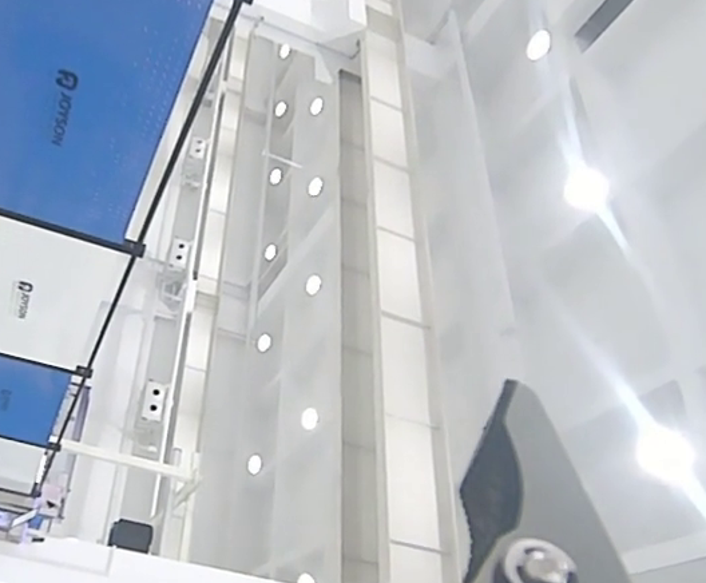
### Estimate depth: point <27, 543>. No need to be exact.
approx. 565 centimetres

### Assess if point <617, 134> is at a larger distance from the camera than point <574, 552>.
yep

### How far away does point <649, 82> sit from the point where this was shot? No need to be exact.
approx. 510 centimetres

